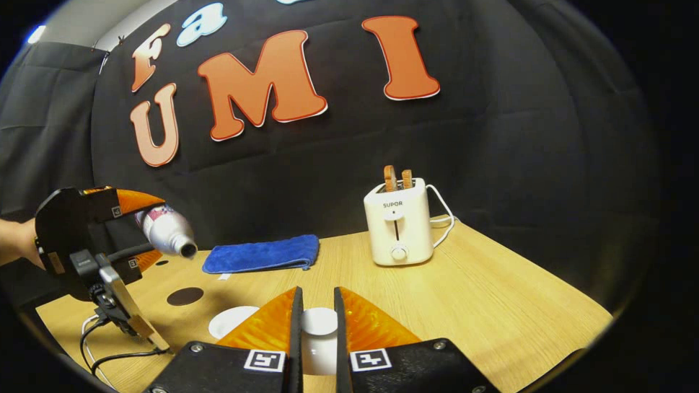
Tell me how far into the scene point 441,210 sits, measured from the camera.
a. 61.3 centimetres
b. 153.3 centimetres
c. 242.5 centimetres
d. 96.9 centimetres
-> a
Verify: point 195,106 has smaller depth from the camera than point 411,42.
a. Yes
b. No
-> b
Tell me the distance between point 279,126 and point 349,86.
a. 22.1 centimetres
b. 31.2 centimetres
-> a
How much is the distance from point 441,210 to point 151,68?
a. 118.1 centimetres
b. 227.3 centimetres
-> a
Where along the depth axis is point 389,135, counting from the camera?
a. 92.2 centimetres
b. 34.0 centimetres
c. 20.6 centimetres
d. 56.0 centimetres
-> d
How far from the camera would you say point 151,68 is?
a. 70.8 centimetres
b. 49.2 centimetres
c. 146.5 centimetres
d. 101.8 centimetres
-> b
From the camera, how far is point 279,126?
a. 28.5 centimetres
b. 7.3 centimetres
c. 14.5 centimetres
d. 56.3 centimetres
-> d
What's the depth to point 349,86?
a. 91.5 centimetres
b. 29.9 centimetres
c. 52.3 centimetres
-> c
